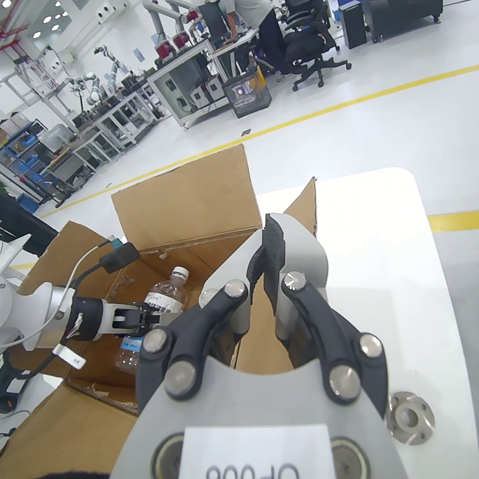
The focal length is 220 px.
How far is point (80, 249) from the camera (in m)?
0.363
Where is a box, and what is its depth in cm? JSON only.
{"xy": [189, 199], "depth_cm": 34.8}
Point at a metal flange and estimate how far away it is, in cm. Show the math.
Location: (410, 417)
Edge pixels: (404, 443), (416, 395)
Size in the image = √((416 − 404)² + (443 − 395)²) = 49 px
Actual size ≈ 5.5 cm
Depth = focal length × actual size ÷ size in the image = 220 × 5.5 ÷ 49 = 24.7 cm
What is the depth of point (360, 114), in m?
1.747
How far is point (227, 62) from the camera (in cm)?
270.1
